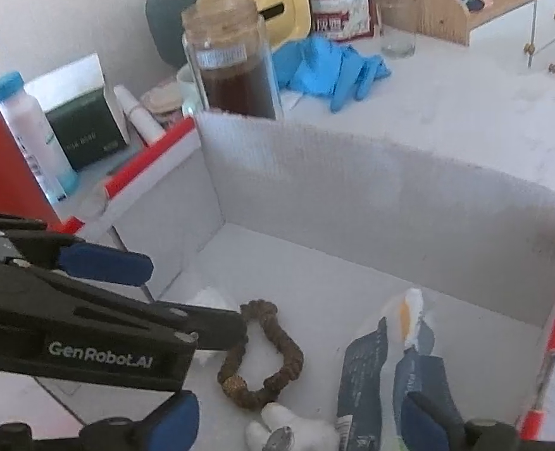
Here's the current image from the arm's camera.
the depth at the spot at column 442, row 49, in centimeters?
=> 61.3 cm
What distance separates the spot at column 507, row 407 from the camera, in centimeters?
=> 24.2 cm
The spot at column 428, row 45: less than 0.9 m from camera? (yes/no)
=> yes
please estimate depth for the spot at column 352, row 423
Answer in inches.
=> 9.1 in
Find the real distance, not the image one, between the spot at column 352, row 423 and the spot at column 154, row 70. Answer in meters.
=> 0.640 m
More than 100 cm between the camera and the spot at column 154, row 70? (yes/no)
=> no
